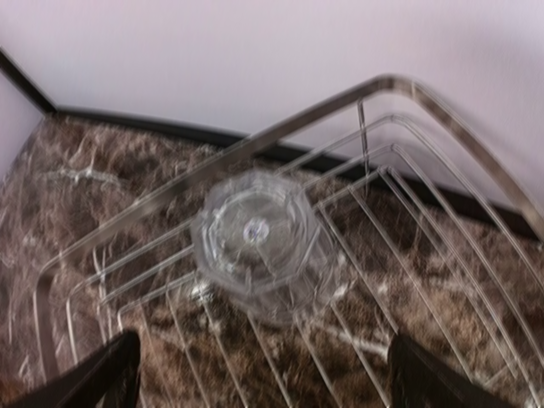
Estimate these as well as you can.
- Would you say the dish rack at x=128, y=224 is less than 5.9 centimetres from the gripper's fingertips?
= no
